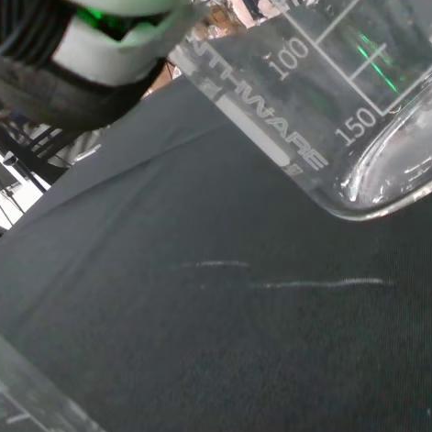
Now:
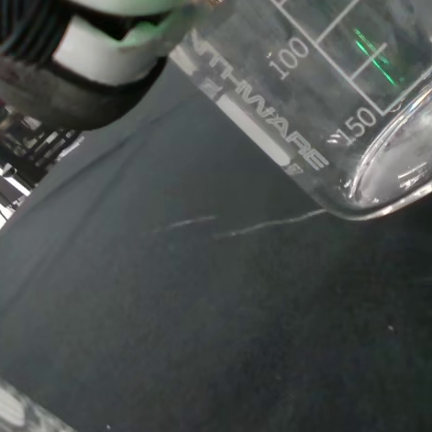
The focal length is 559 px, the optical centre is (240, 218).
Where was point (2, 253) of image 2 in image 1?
[12, 258]
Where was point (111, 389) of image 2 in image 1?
[143, 425]
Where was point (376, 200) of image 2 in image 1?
moved
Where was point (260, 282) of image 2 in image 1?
[297, 343]
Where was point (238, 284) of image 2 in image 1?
[273, 340]
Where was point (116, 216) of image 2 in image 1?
[139, 241]
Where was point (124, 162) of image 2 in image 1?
[146, 183]
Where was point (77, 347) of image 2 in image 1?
[104, 374]
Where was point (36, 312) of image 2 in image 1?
[56, 328]
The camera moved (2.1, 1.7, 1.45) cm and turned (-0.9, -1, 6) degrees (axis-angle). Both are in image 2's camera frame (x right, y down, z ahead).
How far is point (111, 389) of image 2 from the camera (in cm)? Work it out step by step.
Match in image 1: (143, 425)
Lens distortion: small
Corrected for the turn = (143, 425) rotated by (0.9, 1, -6) degrees = (175, 423)
Shift in x = 175 - 111 = 64 px
Pixels from centre = 175 - 240 = -65 px
Depth = (focal length × move right - pixels from centre × move ahead) / shift = (559 × 2.1 - (-65) × 1.45) / 64 = (1173.9 - (-94.25)) / 64 = 1268.15 / 64 = 19.8 cm
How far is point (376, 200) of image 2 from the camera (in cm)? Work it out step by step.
Match in image 1: it moved, so can't triangulate
Depth by eye ≈ 15.8 cm
